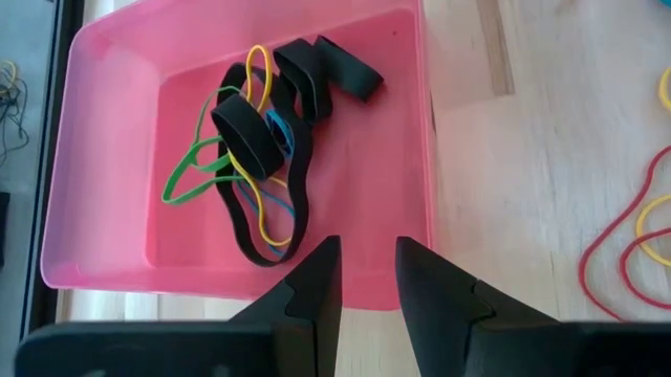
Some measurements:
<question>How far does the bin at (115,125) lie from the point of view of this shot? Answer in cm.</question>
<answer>26.9 centimetres</answer>
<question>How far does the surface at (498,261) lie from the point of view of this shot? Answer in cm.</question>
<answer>17.3 centimetres</answer>
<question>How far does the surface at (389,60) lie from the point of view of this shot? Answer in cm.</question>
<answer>21.4 centimetres</answer>
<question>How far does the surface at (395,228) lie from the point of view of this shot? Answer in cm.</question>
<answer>19.7 centimetres</answer>
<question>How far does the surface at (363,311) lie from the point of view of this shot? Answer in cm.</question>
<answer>19.8 centimetres</answer>
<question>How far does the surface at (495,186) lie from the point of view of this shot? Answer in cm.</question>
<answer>17.8 centimetres</answer>
